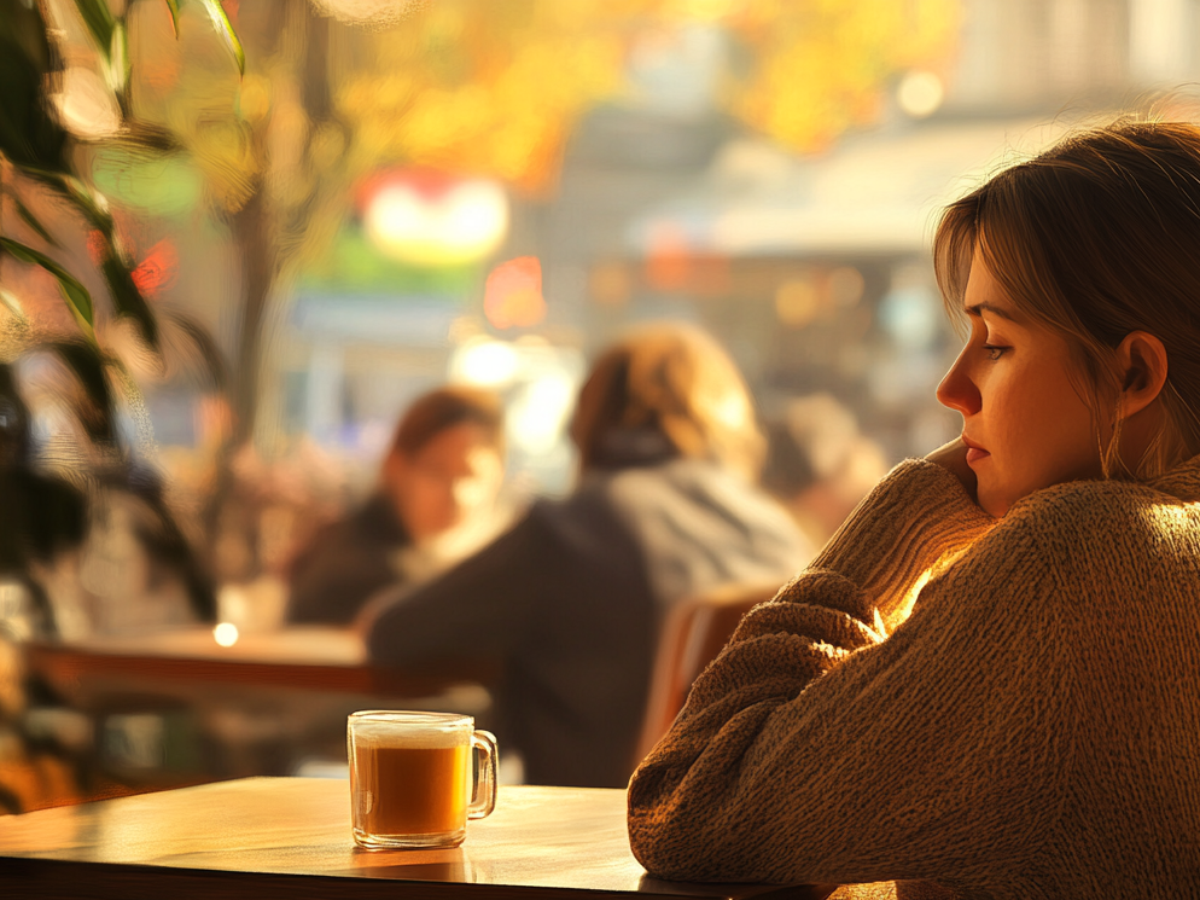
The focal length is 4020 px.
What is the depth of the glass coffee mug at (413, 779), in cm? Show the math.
Edge pixels: (349, 779), (495, 779)
Real span ≈ 9.8 cm
Apparent span = 495 - 349 = 146 px
Depth = focal length · real span / apparent span = 4020 · 9.8 / 146 = 269.8 cm
